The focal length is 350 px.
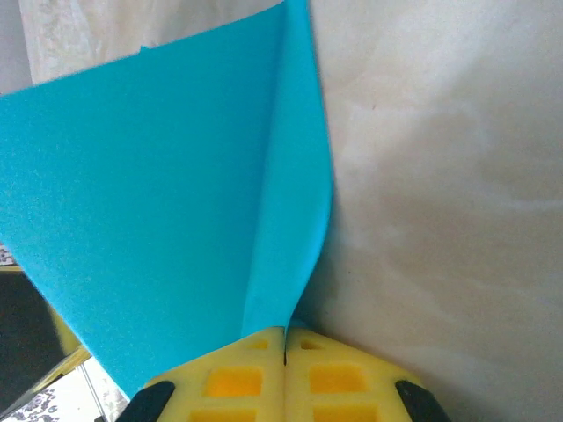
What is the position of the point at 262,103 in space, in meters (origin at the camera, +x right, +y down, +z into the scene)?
(-0.005, -0.028, 0.085)

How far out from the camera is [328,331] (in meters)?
0.09

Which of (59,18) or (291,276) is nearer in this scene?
(291,276)

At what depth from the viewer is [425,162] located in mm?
62

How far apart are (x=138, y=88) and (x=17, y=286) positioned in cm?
11.0

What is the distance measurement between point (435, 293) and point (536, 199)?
0.02m

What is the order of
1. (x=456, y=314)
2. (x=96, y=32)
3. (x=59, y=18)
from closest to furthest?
(x=456, y=314) → (x=96, y=32) → (x=59, y=18)

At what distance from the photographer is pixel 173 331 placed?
0.10 meters

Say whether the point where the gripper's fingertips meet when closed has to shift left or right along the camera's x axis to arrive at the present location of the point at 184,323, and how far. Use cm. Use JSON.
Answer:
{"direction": "left", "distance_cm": 3.0}

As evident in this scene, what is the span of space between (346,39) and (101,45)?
0.605 feet

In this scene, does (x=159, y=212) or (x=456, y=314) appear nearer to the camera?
(x=456, y=314)

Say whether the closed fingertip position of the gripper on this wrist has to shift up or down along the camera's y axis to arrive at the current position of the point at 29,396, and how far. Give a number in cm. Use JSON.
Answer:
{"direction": "down", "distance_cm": 4.3}

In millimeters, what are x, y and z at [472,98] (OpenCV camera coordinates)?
(30, -18, 54)

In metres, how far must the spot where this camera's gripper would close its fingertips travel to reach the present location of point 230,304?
0.02

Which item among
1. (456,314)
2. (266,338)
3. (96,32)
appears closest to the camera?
(456,314)

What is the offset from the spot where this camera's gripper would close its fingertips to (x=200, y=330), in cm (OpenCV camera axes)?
(-2.5, 0.0, 1.1)

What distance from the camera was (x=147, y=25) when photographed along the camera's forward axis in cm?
14.5

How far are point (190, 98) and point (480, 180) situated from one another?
0.07 m

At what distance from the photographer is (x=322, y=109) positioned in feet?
0.26

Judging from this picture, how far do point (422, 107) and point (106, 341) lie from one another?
10.8 cm

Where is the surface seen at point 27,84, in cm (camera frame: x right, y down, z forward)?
(-36.3, -18.6, 48.9)

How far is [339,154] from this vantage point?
3.01 inches

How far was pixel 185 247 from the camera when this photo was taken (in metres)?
0.10

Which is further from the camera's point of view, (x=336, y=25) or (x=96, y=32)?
(x=96, y=32)

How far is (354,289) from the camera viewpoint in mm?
79

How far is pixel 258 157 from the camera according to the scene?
0.295 feet

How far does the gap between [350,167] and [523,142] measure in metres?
0.03
